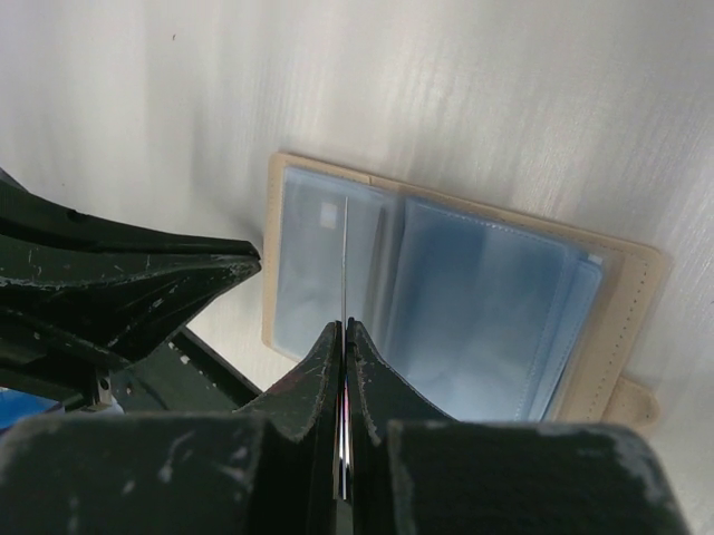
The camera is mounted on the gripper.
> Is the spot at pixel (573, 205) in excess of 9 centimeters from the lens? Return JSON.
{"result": true}
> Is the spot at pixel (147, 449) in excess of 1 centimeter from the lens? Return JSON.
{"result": true}
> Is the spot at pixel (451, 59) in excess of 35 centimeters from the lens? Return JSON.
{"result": false}
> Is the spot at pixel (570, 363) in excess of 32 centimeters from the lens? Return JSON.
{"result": false}
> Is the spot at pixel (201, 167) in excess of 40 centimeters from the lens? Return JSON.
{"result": false}
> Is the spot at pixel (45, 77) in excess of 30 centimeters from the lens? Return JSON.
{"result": true}
